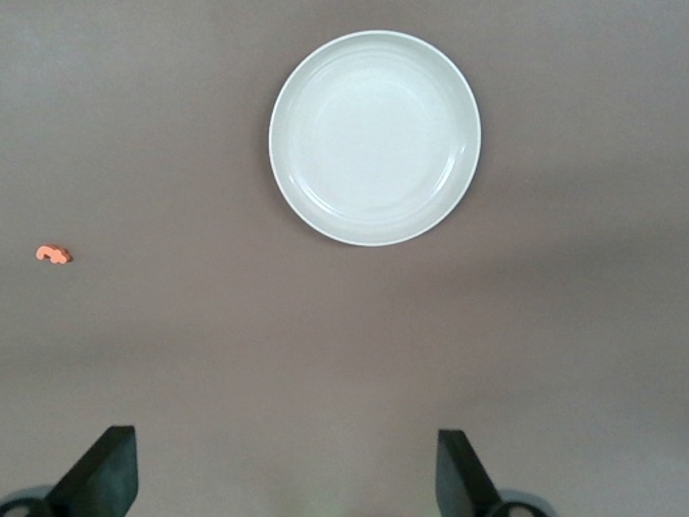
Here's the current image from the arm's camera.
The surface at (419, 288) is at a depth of 55 centimetres.
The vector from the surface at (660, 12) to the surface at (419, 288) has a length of 34 centimetres.
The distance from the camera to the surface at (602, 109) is 50 centimetres.
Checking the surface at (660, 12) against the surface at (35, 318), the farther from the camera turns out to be the surface at (35, 318).
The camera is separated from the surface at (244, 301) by 55 centimetres.
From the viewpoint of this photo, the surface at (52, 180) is 50 centimetres away.
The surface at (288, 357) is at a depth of 57 centimetres.
